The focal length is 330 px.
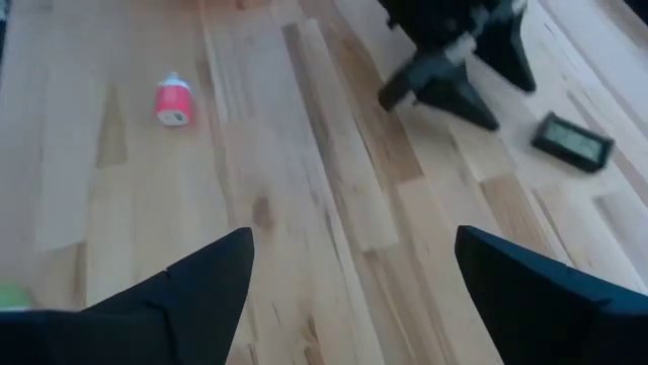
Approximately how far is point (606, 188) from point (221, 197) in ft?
1.17

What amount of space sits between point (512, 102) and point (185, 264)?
0.36 metres

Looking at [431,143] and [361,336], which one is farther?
[431,143]

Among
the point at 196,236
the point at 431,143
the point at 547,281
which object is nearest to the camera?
the point at 547,281

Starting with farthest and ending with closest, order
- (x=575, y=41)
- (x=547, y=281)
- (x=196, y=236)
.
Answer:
(x=575, y=41), (x=196, y=236), (x=547, y=281)

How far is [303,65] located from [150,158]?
18.6 cm

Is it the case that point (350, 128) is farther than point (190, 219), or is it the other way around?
point (350, 128)

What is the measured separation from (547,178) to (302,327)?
259mm

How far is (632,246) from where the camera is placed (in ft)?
0.91

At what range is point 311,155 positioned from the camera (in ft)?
1.05

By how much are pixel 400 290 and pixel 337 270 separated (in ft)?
0.18

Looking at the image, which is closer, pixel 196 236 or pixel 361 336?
pixel 361 336

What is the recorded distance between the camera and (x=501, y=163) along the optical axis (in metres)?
0.31

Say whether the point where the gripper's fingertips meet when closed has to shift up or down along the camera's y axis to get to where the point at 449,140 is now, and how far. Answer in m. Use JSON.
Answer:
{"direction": "up", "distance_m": 0.060}

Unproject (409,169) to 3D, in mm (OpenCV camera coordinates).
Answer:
(74, -12, 311)

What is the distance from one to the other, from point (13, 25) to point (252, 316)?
454 mm

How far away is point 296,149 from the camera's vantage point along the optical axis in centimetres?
32.2

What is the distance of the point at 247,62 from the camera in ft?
1.20

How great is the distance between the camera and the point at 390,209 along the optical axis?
29.6 centimetres

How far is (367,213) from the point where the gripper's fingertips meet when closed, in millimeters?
187

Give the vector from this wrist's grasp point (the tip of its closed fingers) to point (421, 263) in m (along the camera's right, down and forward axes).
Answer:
(0.066, 0.049, 0.168)

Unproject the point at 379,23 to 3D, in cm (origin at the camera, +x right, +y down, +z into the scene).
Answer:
(5.7, -18.8, 38.7)

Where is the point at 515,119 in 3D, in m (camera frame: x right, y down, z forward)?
(0.188, -0.065, 0.332)

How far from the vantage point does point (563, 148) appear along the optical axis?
0.998 ft

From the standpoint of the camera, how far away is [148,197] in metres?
0.30

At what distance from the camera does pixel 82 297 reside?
0.27 metres

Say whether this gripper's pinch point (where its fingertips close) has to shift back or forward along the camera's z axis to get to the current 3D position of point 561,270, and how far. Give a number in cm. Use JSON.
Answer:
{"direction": "back", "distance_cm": 3.5}
